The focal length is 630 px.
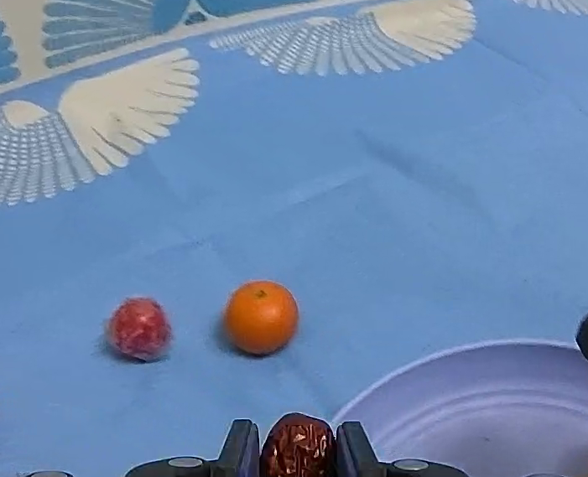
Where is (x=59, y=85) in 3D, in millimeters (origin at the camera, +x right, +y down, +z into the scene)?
(-211, -141, 524)

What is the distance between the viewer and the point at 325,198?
15.76 inches

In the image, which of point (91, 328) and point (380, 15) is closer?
point (91, 328)

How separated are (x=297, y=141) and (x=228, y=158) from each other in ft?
0.169

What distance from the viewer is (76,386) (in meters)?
0.307

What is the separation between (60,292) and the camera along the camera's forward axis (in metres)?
0.360

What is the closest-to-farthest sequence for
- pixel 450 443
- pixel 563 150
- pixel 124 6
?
pixel 450 443 < pixel 563 150 < pixel 124 6

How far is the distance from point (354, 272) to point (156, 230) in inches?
5.18

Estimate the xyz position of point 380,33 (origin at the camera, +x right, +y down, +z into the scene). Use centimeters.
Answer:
(8.3, -19.9, 57.8)

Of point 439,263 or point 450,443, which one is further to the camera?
point 439,263

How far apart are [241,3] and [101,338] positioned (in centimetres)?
38.5

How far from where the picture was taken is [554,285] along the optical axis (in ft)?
1.067

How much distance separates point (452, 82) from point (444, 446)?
338 mm

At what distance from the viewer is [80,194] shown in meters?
0.431

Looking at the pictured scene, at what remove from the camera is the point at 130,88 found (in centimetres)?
52.2

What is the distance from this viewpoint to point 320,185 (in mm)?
411

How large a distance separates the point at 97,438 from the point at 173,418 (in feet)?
0.128

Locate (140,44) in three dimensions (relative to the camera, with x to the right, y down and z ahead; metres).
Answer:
(-0.142, -0.183, 0.551)

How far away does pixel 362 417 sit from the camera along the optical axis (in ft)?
0.825

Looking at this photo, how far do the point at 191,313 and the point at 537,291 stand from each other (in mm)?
191

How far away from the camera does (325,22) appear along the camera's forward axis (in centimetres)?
60.1

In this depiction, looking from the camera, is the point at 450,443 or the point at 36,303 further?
the point at 36,303

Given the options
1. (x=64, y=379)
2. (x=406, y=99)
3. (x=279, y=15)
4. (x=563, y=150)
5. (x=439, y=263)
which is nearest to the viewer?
(x=64, y=379)
